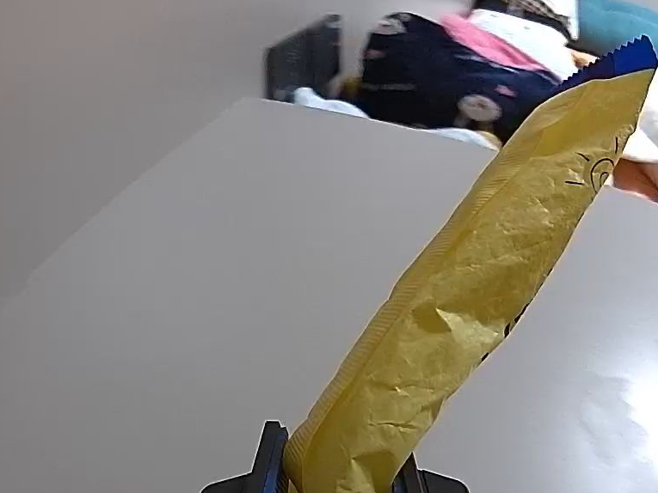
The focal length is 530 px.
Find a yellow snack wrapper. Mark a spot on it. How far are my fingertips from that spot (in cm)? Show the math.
Where the fingertips would meet: at (336, 461), depth ≈ 13.1 cm
Yellow snack wrapper: at (488, 260), depth ≈ 9.9 cm
Ahead = object depth - fingertip depth = 9.9 - 13.1 = -3.2 cm
Right of the fingertips ≈ 2.9 cm
Down from the fingertips ≈ -4.7 cm
Distance = sqrt(ahead^2 + right^2 + down^2) = sqrt((-3.2)^2 + 2.9^2 + (-4.7)^2) = 6.4 cm
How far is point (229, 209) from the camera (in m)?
0.353
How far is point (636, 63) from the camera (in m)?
0.105
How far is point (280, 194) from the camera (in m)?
0.366
